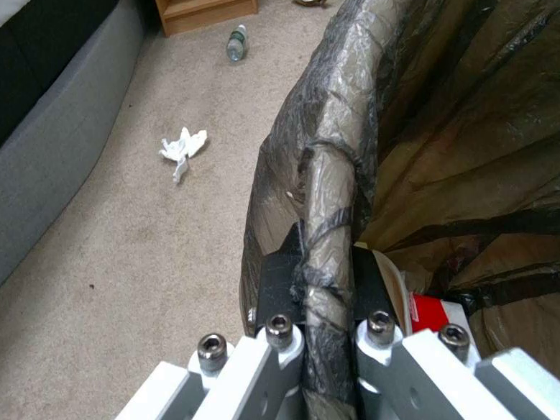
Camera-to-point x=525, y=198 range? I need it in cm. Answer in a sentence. It's roughly 22.3 cm from the lens.
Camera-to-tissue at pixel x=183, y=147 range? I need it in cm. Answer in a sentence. It's roughly 87.2 cm from the lens.
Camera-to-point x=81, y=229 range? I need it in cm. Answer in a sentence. It's roughly 77.7 cm from the lens.
